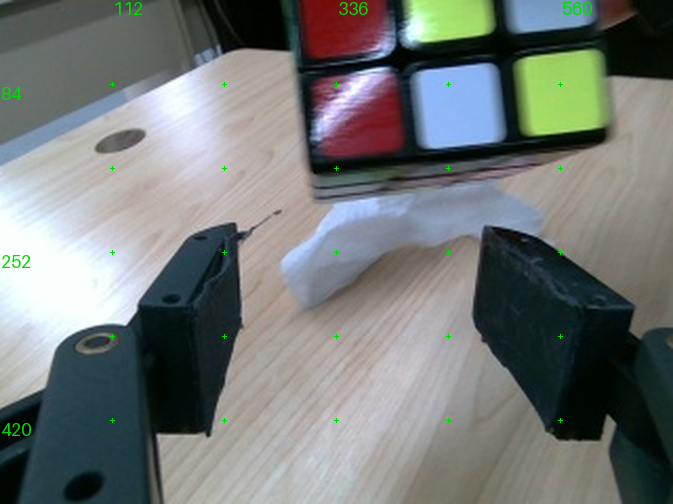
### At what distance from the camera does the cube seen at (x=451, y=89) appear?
82 millimeters

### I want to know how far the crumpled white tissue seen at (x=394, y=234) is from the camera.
250 millimeters

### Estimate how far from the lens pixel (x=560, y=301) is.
76 millimeters

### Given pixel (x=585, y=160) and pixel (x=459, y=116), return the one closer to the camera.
pixel (x=459, y=116)

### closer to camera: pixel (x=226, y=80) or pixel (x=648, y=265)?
pixel (x=648, y=265)

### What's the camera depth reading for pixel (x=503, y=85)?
82 millimeters

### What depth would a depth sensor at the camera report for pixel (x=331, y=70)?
81 millimeters

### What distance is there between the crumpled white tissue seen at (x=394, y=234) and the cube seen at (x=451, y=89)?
169 millimeters

